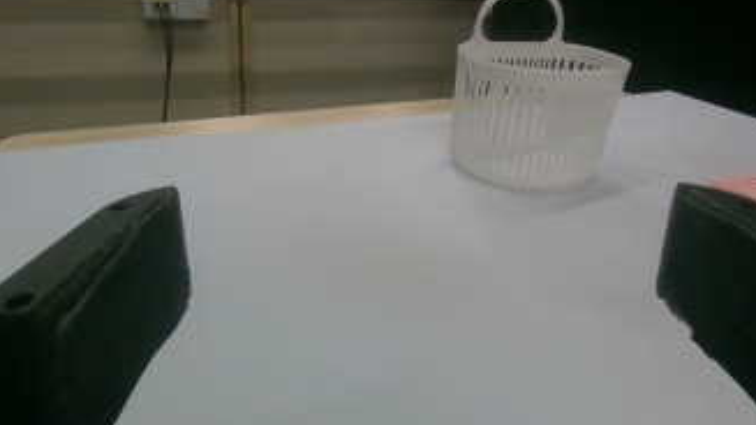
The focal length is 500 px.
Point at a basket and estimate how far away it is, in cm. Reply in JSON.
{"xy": [539, 116], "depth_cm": 35.5}
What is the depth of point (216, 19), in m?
1.415
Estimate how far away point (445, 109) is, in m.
0.638
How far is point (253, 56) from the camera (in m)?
1.518
